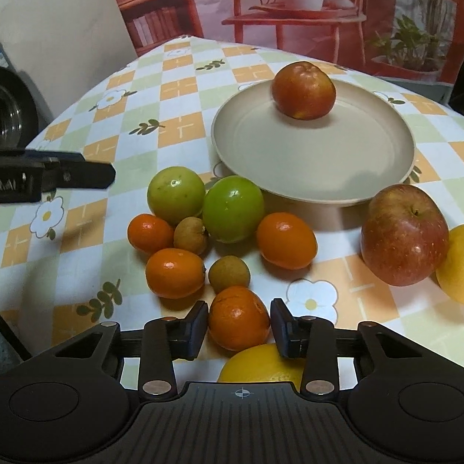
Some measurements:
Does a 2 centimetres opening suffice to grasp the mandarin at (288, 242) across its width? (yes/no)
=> No.
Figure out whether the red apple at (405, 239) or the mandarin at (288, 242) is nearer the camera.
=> The red apple.
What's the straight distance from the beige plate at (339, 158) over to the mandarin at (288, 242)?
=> 12.0 centimetres.
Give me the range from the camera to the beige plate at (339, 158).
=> 24.3 centimetres.
